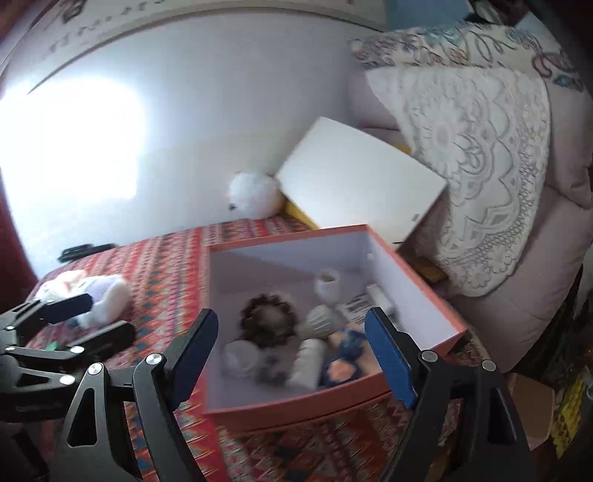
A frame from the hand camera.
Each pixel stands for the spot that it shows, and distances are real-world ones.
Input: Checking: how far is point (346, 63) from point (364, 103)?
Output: Around 25.6 centimeters.
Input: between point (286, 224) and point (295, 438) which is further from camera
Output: Point (286, 224) is more distant.
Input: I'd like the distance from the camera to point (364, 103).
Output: Estimated at 64.9 centimeters.
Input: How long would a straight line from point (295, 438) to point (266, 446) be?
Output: The distance is about 4.3 centimeters.
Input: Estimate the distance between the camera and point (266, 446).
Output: It's about 23.1 centimeters away.
